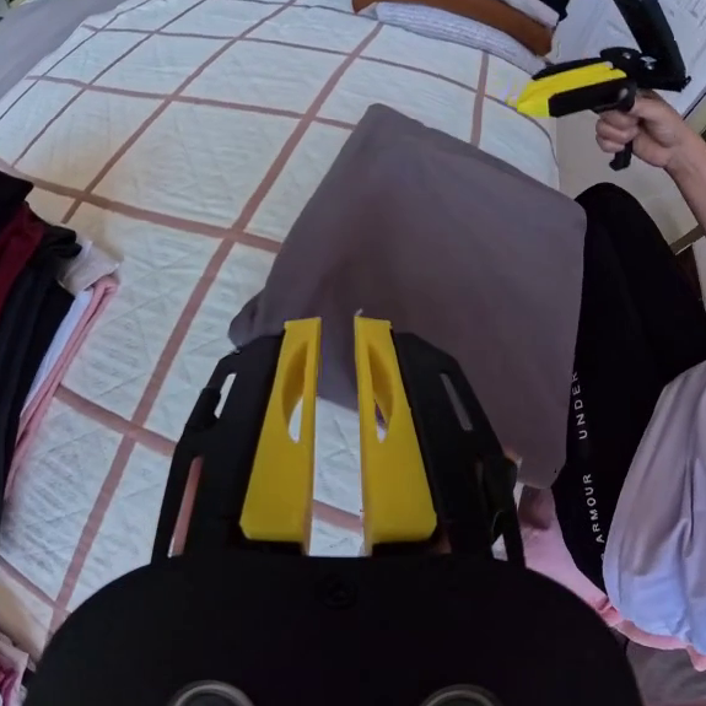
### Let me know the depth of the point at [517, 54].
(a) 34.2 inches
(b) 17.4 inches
(b) 17.4 inches

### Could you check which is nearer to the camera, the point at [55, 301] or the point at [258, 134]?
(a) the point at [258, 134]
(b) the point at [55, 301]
(b) the point at [55, 301]

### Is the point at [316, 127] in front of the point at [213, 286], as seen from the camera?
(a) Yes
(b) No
(b) No

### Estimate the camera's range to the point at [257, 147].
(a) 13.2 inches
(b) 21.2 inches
(a) 13.2 inches

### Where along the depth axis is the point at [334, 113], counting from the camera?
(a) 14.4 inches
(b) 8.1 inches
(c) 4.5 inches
(a) 14.4 inches

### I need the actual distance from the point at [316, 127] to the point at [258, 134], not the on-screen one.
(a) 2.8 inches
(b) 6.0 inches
(a) 2.8 inches

